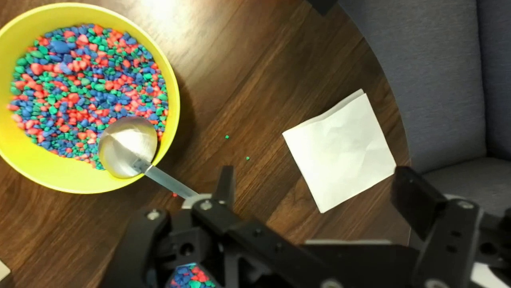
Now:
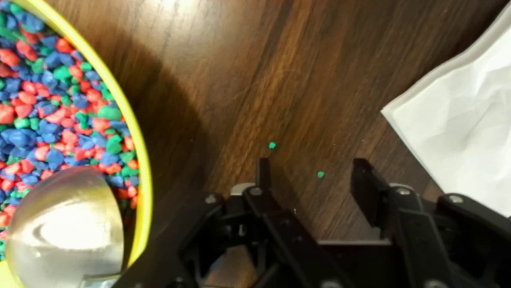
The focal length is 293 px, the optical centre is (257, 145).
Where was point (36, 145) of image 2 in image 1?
[116, 103]
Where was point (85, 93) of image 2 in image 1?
[153, 86]
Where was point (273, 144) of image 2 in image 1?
[227, 136]
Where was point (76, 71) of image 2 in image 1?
[155, 76]
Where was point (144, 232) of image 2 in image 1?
[166, 147]
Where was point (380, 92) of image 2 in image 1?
[283, 124]
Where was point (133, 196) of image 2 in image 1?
[160, 135]
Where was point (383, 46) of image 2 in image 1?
[288, 103]
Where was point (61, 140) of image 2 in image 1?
[128, 104]
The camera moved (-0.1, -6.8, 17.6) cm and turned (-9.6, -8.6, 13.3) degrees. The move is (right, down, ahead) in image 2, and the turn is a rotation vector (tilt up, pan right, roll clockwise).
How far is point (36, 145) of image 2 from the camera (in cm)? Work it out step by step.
In image 1: (116, 103)
Lens distortion: small
Without the rotation = (116, 103) rotated by (9.6, 8.6, -13.3) degrees = (152, 84)
Disparity in x = 152 - 36 = 116 px
Pixels from centre = 152 - 257 = -105 px
Depth = (focal length * move right - pixels from centre * move ahead) / disparity = (293 * (-0.1) - (-105) * 17.6) / 116 = (-29.3 - (-1848)) / 116 = 1818.7 / 116 = 15.7 cm
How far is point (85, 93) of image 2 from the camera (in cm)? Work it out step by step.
In image 1: (153, 86)
Lens distortion: small
Without the rotation = (153, 86) rotated by (9.6, 8.6, -13.3) degrees = (181, 58)
Disparity in x = 181 - 85 = 96 px
Pixels from centre = 181 - 257 = -76 px
Depth = (focal length * move right - pixels from centre * move ahead) / disparity = (293 * (-0.1) - (-76) * 17.6) / 96 = (-29.3 - (-1337.6)) / 96 = 1308.3 / 96 = 13.6 cm
